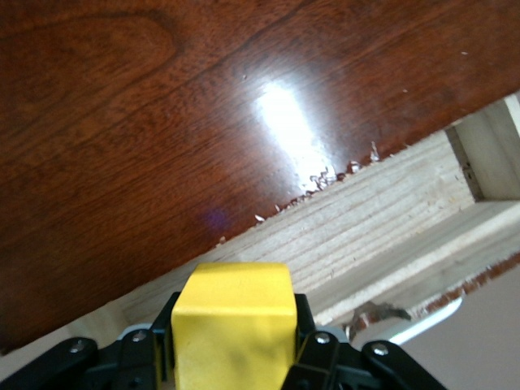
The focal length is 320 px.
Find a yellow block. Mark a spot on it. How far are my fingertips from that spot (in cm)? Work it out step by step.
Where the fingertips would meet: at (241, 310), depth ≈ 16.4 cm
Yellow block: at (233, 314), depth ≈ 12.4 cm
Forward = object depth - fingertip depth = 12.4 - 16.4 = -4.0 cm
Right of the fingertips ≈ 0.0 cm
Down from the fingertips ≈ -1.3 cm
Distance = sqrt(forward^2 + right^2 + down^2) = sqrt((-4.0)^2 + 0.0^2 + (-1.3)^2) = 4.2 cm
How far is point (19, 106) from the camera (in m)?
0.149
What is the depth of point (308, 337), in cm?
11.5
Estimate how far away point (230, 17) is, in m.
0.158
